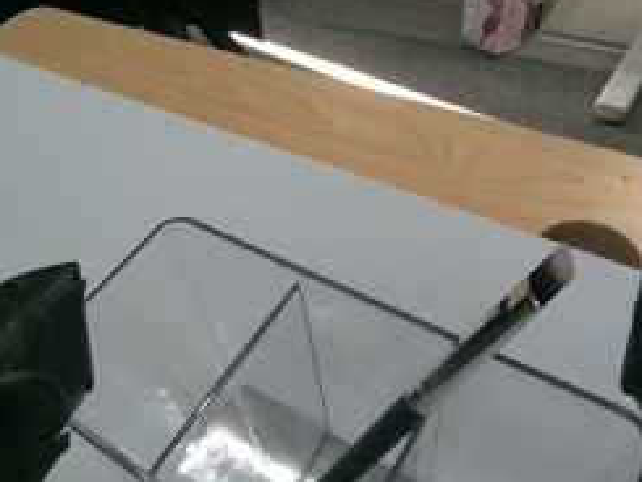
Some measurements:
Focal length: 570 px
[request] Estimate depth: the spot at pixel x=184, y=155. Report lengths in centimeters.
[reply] 34.2
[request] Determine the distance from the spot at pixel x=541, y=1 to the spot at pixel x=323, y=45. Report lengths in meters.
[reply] 0.576
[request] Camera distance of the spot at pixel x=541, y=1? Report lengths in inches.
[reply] 58.7
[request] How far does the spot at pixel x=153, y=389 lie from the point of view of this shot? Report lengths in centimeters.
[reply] 17.6
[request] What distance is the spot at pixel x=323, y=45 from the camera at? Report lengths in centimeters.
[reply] 163.4
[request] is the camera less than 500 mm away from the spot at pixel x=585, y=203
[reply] yes
